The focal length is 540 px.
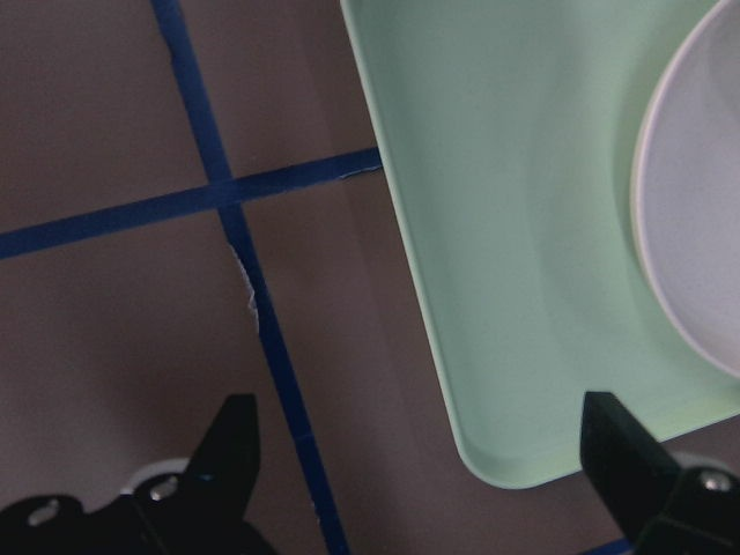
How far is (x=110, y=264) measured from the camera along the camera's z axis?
0.733 ft

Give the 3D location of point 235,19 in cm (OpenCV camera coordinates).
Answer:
(-5.7, -10.2, 21.5)

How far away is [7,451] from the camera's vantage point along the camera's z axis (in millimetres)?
230

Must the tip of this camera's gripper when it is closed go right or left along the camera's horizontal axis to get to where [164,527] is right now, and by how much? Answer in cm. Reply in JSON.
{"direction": "left", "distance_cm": 4.6}

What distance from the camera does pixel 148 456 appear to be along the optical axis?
24.1 cm

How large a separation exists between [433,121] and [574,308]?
0.373 ft

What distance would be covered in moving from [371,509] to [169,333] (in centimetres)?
13.0

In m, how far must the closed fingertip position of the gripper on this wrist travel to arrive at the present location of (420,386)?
0.102

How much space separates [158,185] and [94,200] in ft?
0.085

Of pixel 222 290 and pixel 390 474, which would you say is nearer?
pixel 222 290

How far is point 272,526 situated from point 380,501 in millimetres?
53

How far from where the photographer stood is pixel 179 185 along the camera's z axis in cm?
22.3

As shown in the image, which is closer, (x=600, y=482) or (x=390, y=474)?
(x=600, y=482)

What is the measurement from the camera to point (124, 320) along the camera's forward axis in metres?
0.229

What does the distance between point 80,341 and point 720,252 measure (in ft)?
0.980

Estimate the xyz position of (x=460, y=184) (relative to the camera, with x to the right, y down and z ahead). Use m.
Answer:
(0.037, -0.041, 0.244)

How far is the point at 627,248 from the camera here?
0.265 meters

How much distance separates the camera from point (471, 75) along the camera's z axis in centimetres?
23.6

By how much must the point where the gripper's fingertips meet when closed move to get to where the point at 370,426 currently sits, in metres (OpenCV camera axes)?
(-0.016, 0.033, 0.099)

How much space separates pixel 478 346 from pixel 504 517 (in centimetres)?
9.7

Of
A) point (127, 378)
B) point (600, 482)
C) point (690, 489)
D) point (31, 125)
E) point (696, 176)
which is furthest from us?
point (696, 176)

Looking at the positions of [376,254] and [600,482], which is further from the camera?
[376,254]

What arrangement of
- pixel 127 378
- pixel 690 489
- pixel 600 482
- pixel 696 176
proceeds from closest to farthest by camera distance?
pixel 690 489
pixel 600 482
pixel 127 378
pixel 696 176

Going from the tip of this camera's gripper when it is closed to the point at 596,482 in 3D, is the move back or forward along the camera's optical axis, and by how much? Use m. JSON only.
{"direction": "back", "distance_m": 0.024}

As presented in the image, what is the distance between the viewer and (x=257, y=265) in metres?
0.235

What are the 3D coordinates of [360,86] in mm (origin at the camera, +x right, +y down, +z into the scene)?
(-8, -80, 229)

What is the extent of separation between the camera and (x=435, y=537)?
27.6cm
